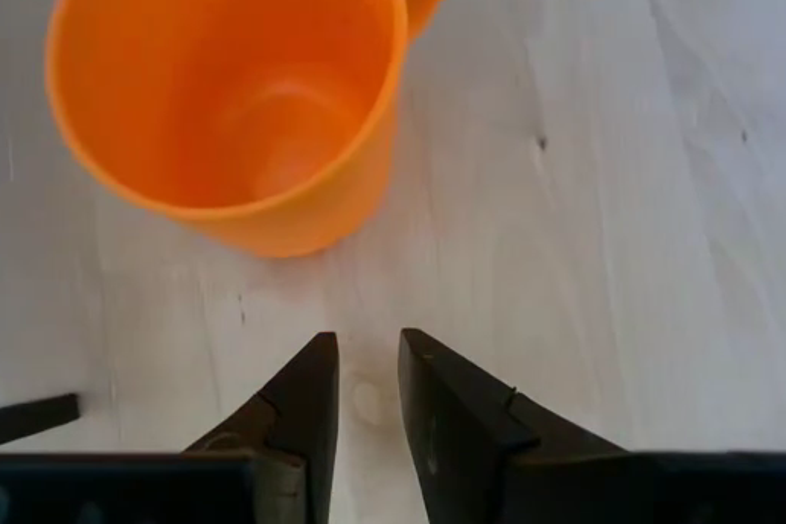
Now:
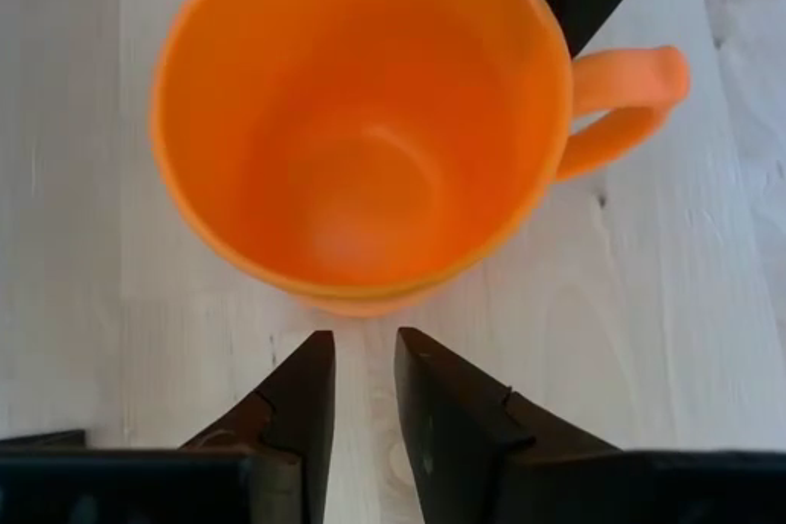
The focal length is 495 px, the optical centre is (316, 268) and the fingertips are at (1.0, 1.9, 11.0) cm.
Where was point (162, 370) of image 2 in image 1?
[142, 336]
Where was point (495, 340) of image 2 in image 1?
[443, 274]
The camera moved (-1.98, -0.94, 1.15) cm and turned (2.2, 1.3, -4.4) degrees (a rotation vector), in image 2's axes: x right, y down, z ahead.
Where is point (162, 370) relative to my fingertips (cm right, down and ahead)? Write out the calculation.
Match in image 1: (142, 336)
Lens distortion: small
Corrected for the turn = (142, 336) rotated by (-2.2, -1.3, 4.4) degrees = (123, 342)
Parallax in x = 123 - 162 = -39 px
Pixels from centre = 123 - 316 = -193 px
Depth = (focal length * move right - pixels from centre * move ahead) / parallax = (495 * (-1.98) - (-193) * 1.15) / (-39) = (-980.1 - (-221.95)) / (-39) = -758.15 / (-39) = 19.4 cm
Right of the camera = (x - centre x) * depth / focal length = (162 - 316) * 19.4 / 495 = -6.0 cm
Down from the camera = (y - centre y) * depth / focal length = (370 - 268) * 19.4 / 495 = 4.0 cm
Offset = (right, down, depth) - fingertips = (-6.0, 4.0, 19.4) - (1.0, 1.9, 11.0) = (-7.0, 2.1, 8.4) cm
Between the fingers? no
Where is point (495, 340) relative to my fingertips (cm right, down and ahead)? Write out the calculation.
Match in image 1: (443, 274)
Lens distortion: small
Corrected for the turn = (443, 274) rotated by (-2.2, -1.3, 4.4) degrees = (430, 302)
Parallax in x = 430 - 495 = -65 px
Pixels from centre = 430 - 316 = 114 px
Depth = (focal length * move right - pixels from centre * move ahead) / parallax = (495 * (-1.98) - 114 * 1.15) / (-65) = (-980.1 - 131.1) / (-65) = -1111.2 / (-65) = 17.1 cm
Right of the camera = (x - centre x) * depth / focal length = (495 - 316) * 17.1 / 495 = 6.2 cm
Down from the camera = (y - centre y) * depth / focal length = (340 - 268) * 17.1 / 495 = 2.5 cm
Offset = (right, down, depth) - fingertips = (6.2, 2.5, 17.1) - (1.0, 1.9, 11.0) = (5.2, 0.6, 6.1) cm
Between the fingers? no
